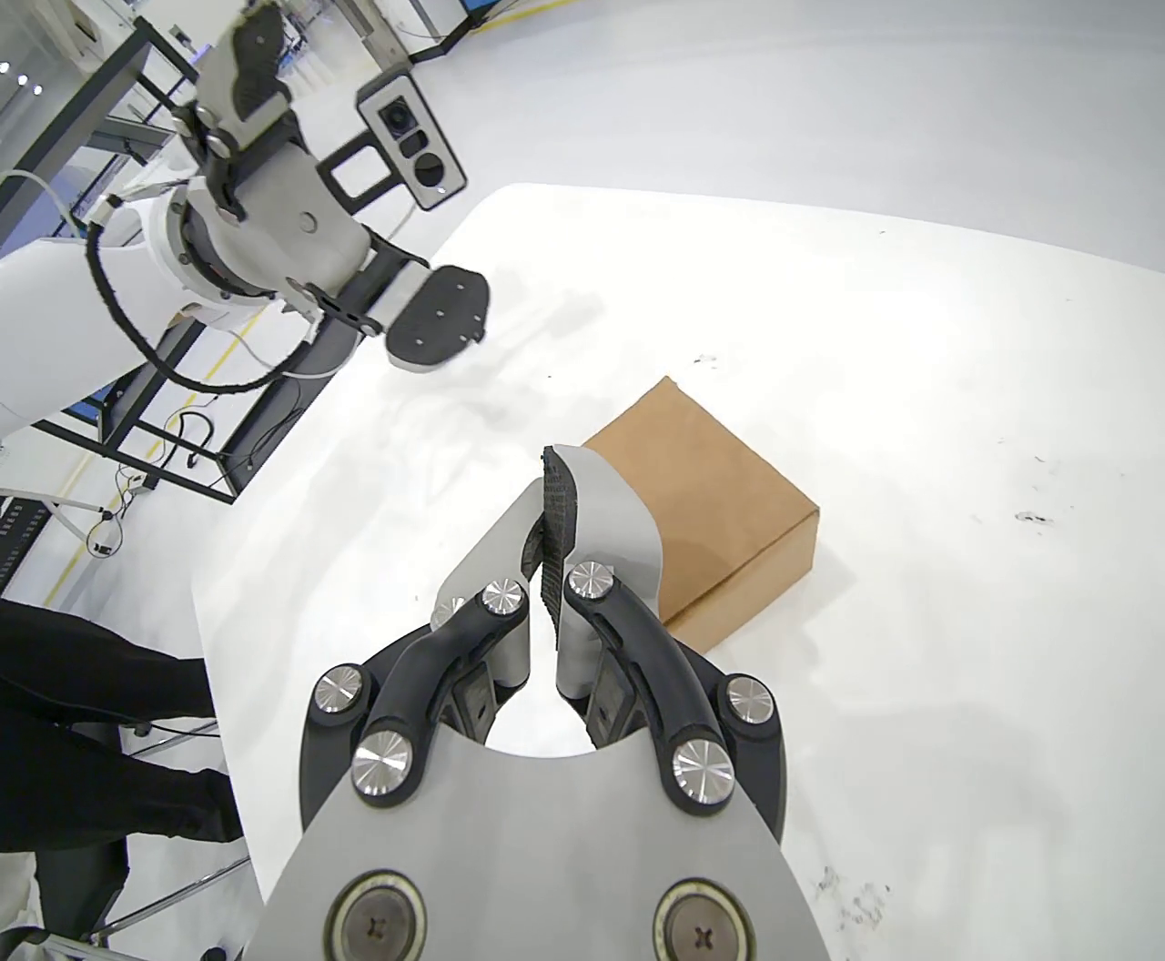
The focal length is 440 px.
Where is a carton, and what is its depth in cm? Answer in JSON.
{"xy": [728, 490], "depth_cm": 16.8}
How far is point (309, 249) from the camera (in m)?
0.198
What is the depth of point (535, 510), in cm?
11.4
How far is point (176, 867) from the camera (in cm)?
115.1
